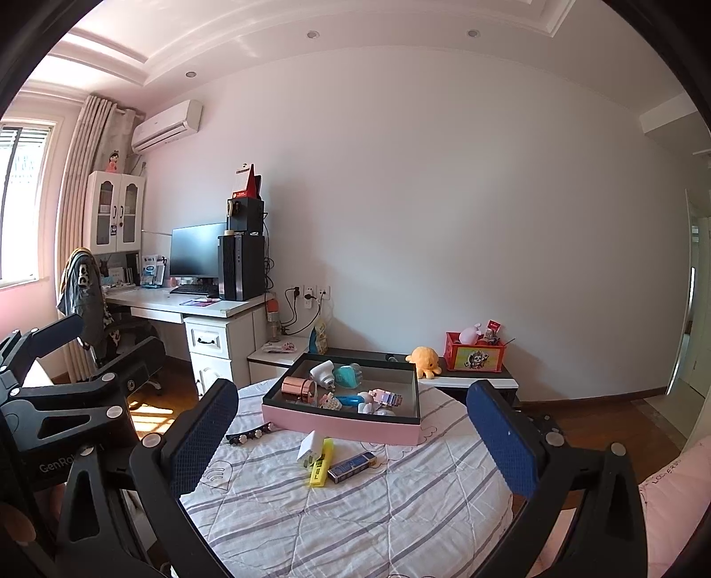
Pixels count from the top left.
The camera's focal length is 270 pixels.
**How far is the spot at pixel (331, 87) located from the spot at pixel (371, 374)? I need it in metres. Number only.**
1.9

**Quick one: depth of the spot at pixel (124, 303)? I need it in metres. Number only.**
1.4

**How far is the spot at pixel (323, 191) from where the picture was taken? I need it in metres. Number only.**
1.6

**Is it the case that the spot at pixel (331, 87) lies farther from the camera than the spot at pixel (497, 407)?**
Yes

